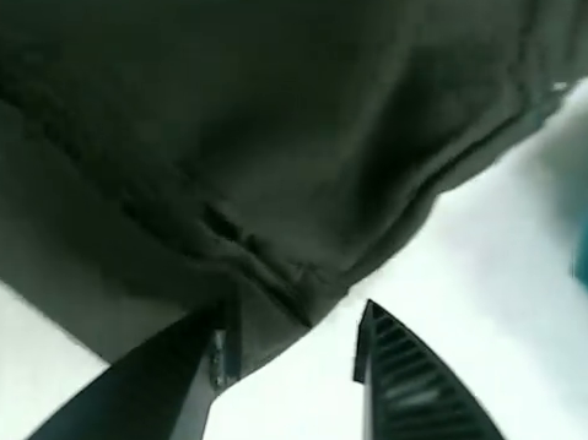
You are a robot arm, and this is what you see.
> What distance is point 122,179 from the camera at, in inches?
4.6 inches.
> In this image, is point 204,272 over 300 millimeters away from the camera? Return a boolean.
False
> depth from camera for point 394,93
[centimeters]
Roughly 10.9 centimeters from the viewpoint.
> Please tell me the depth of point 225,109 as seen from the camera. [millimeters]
I'd estimate 111 millimeters.
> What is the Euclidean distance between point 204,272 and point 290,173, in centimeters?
Estimated: 3.0 centimeters.
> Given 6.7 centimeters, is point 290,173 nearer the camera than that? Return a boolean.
False
